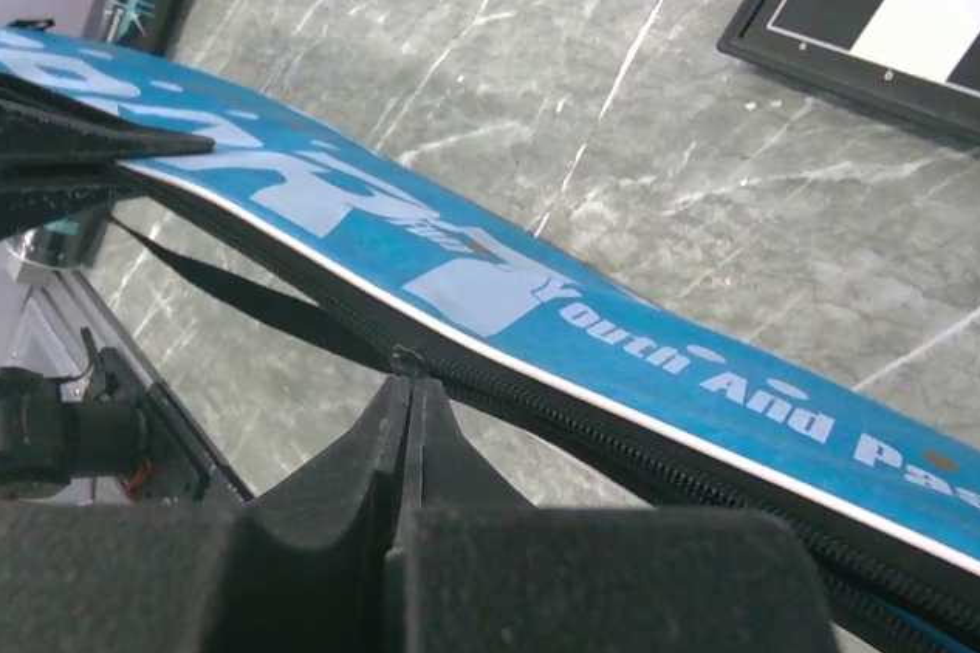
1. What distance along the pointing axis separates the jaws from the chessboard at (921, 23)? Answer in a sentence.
In the gripper's forward direction, the gap from the tips to the chessboard at (921, 23) measures 16 centimeters.
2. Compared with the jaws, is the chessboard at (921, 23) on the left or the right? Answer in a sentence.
With the gripper as reference, the chessboard at (921, 23) sits to the right.
